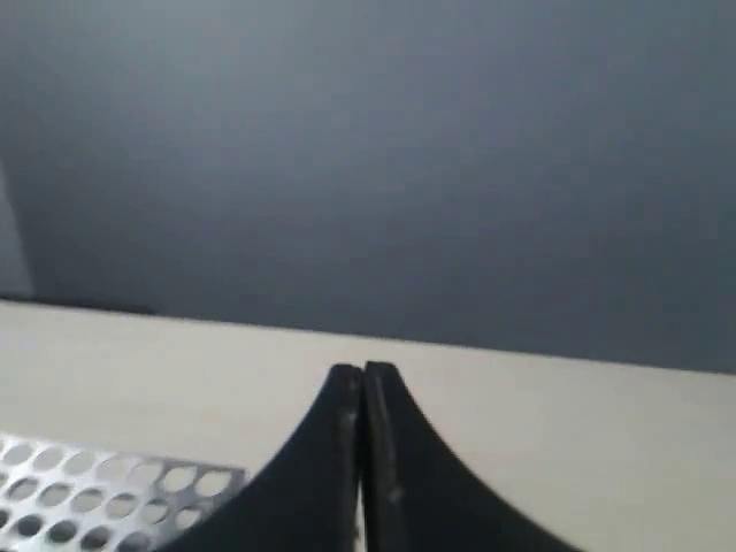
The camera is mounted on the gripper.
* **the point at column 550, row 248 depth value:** 869 millimeters
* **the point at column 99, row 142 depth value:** 1007 millimeters
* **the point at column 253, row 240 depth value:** 1005 millimeters
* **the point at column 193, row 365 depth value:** 671 millimeters
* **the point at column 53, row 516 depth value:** 373 millimeters
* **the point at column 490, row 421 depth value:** 575 millimeters
